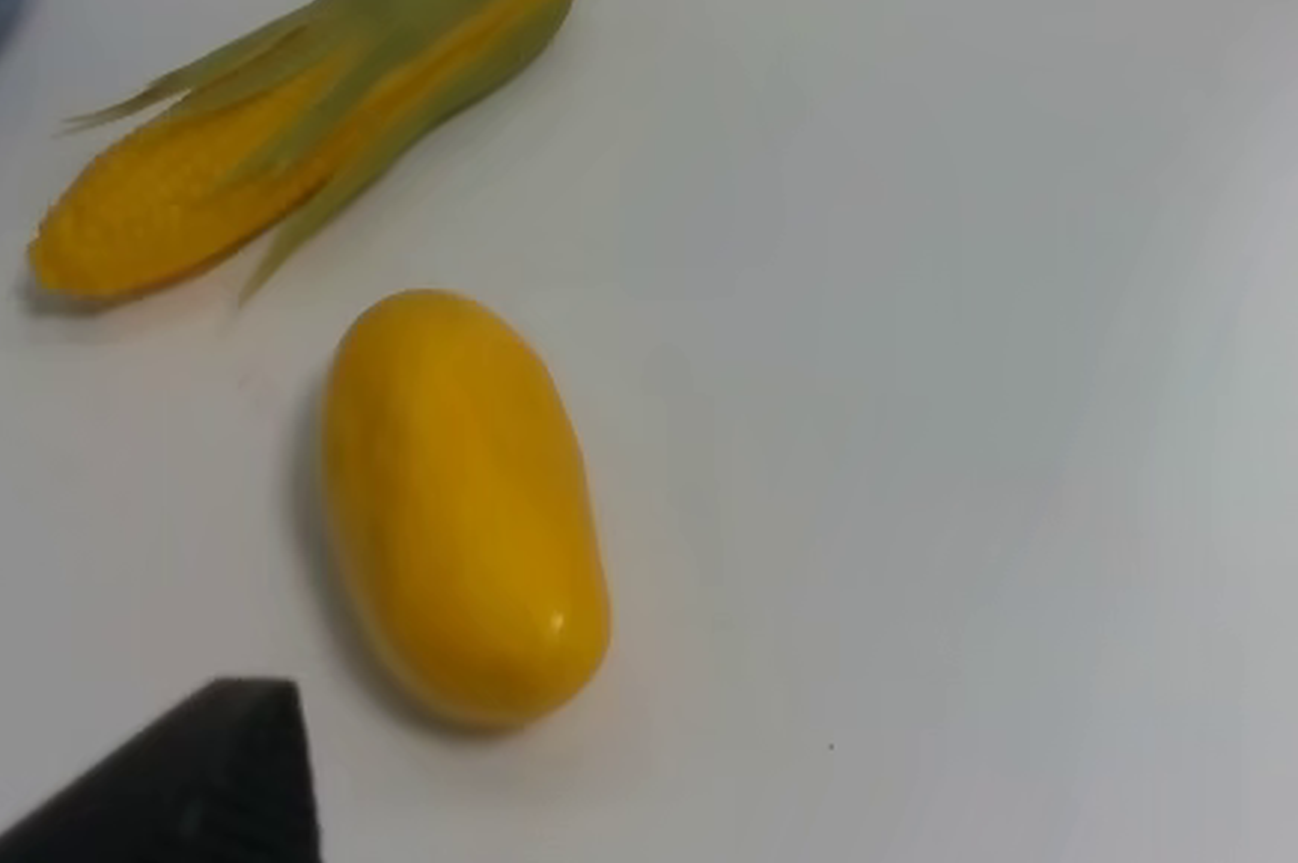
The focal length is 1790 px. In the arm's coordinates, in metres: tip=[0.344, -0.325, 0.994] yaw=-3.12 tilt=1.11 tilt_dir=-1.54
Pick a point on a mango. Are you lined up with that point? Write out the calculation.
Mango: at (462, 507)
Going straight down, the gripper lands: below the picture
Offset right in the picture ≈ -0.098 m
Offset up in the picture ≈ 0.171 m
Picture right, in the arm's axes = (cos(yaw), sin(yaw)) = (cos(-3.12), sin(-3.12)) = (-1.000, -0.022)
Picture up, in the arm's axes = (-sin(yaw), cos(yaw)) = (0.022, -1.000)
Move = offset right * picture right + offset up * picture up = -0.098 * (-1.000, -0.022) + 0.171 * (0.022, -1.000) = (0.102, -0.169) m
New position = tip + move = (0.344, -0.325) + (0.102, -0.169) = (0.446, -0.494) m
Distance to move = sqrt(0.102^2 + (-0.169)^2) = 0.197 m
Lined up (within 0.02 m)? 0.197 >= 0.02, so no
